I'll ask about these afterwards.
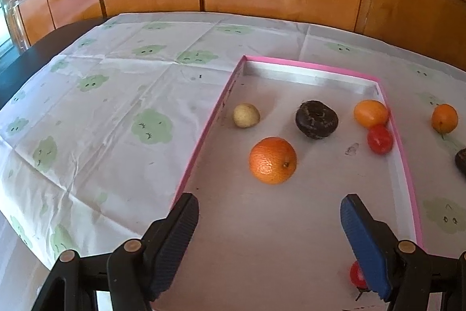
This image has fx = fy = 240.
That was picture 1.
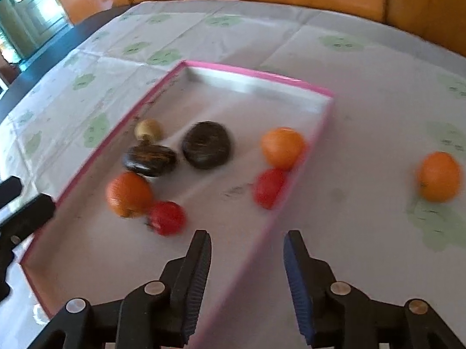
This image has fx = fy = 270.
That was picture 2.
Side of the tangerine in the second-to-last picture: right.
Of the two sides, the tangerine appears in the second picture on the left.
